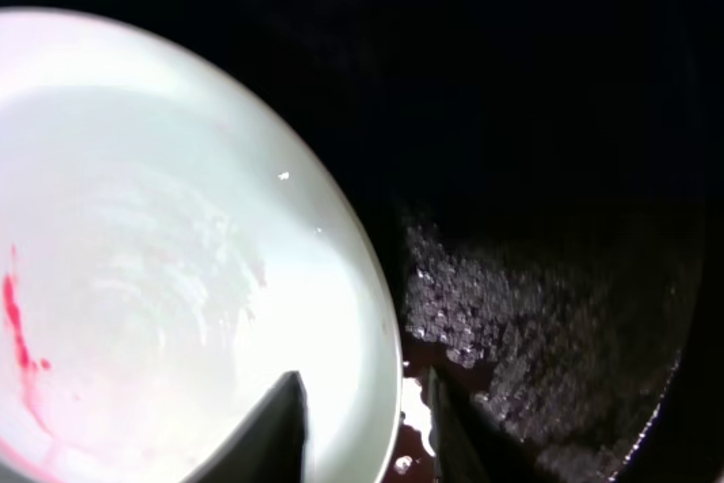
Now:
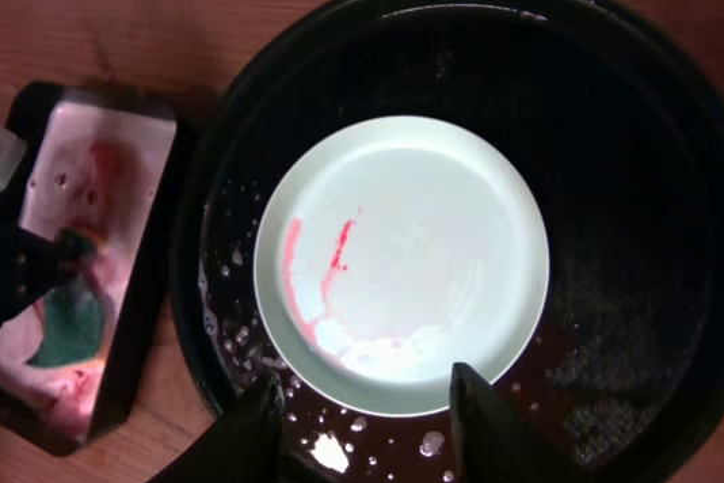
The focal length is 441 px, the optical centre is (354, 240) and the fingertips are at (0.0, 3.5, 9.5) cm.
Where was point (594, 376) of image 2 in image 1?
[524, 424]
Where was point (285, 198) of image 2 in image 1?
out of view
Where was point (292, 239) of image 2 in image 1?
out of view
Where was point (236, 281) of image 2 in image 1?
out of view
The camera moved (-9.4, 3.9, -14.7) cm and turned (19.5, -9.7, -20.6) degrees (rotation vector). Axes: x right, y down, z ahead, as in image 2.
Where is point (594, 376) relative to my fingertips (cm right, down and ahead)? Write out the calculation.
Same point in image 1: (524, 424)
Lens distortion: small
With the camera's turn undone = (524, 424) rotated by (-19.5, 9.7, 20.6) degrees = (539, 756)
Disparity in y = 756 - 376 = 380 px
Pixels from centre = 756 - 240 = 516 px
Depth = (focal length · move down - pixels from centre · move ahead) / disparity = (441 · 3.9 - 516 · (-14.7)) / 380 = (1719.9 - (-7585.2)) / 380 = 9305.1 / 380 = 24.5 cm
Right of the camera ≈ 13.5 cm
Down from the camera ≈ 7.6 cm
From the fingertips = (right, down, depth) - fingertips = (13.5, 7.6, 24.5) - (0.0, 3.5, 9.5) = (13.5, 4.1, 15.0) cm
Would closing now pinch that exact spot? no
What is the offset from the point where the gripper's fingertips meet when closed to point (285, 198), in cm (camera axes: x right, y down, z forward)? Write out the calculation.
Same point in image 1: out of view, so can't triangulate
Depth by eye ≈ 31.4 cm
Right of the camera = (x - centre x) · depth / focal length = (285 - 354) · 31.4 / 441 = -4.9 cm
Down from the camera = (y - centre y) · depth / focal length = (198 - 240) · 31.4 / 441 = -3.0 cm
From the fingertips = (right, down, depth) - fingertips = (-4.9, -3.0, 31.4) - (0.0, 3.5, 9.5) = (-4.9, -6.5, 21.9) cm
Would closing now pinch that exact spot? no
